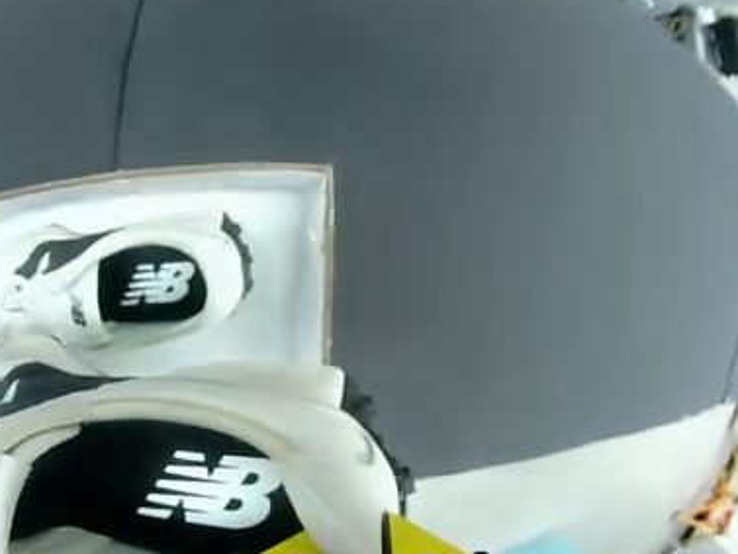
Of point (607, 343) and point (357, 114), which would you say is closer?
point (357, 114)

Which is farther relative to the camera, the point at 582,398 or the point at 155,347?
the point at 582,398

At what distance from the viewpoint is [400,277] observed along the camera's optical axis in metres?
0.390

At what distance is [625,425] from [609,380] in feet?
0.421

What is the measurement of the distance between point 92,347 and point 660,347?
748 millimetres

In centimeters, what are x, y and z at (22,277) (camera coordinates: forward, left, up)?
(21.5, 24.0, 1.5)

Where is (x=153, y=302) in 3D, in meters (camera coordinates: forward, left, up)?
(0.281, 0.161, -0.013)

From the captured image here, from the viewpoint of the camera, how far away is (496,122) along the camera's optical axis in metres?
0.393

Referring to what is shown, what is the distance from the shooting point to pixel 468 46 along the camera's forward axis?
369 mm

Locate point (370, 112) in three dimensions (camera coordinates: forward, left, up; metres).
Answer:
(0.354, -0.002, 0.150)

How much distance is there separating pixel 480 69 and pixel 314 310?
29.9cm

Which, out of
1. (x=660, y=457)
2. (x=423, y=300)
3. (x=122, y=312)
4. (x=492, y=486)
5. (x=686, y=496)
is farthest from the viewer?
(x=686, y=496)

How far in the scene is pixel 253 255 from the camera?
0.340 meters

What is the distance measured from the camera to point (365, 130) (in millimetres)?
355

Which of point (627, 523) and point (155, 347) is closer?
point (155, 347)

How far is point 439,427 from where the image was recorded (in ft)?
1.434

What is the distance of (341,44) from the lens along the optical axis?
334mm

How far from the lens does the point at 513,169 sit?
408 millimetres

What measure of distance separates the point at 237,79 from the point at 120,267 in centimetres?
18.1

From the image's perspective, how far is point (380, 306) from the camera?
1.275 ft

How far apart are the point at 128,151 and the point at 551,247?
1.427ft

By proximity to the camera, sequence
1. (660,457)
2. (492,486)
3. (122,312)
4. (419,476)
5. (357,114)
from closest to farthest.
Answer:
(122,312) < (357,114) < (419,476) < (492,486) < (660,457)

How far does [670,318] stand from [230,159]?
669 mm
